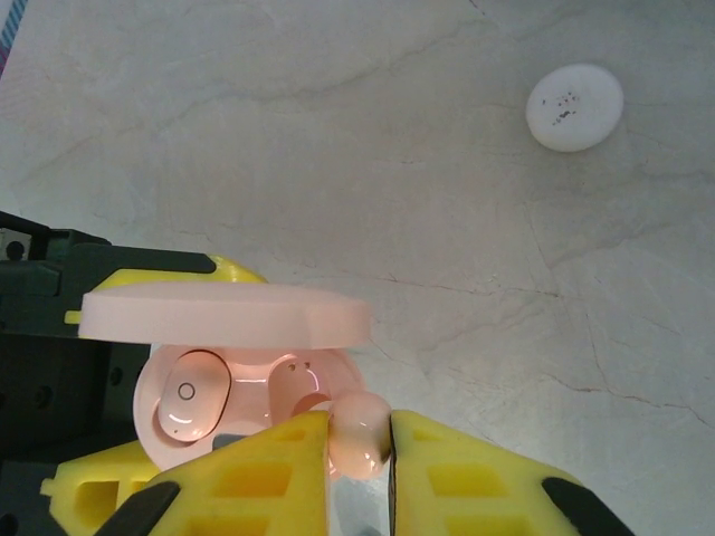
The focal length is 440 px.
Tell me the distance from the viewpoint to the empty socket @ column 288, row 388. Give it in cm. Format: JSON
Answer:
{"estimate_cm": 11}
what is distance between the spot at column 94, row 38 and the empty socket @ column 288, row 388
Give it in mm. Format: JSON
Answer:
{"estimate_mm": 498}
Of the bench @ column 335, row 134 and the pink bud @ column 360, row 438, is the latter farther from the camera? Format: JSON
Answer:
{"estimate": false}
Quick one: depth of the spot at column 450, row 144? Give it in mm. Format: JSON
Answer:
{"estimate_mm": 286}
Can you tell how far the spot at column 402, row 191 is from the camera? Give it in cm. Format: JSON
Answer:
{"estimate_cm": 29}
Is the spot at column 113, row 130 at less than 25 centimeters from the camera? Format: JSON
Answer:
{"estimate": false}
